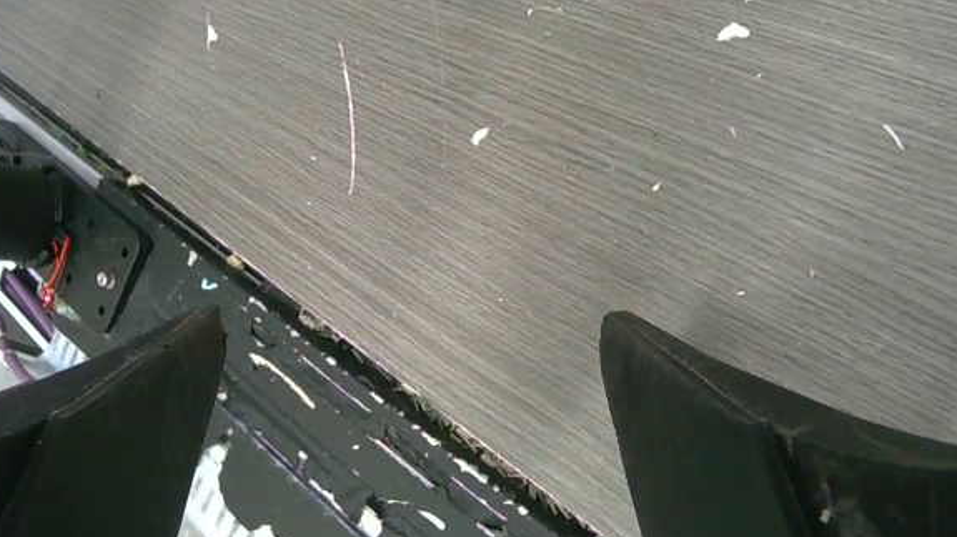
Q: how much distance between gripper fingers and the black base rail at <328, 421>
Give it in cm. Digits only.
A: 18.7
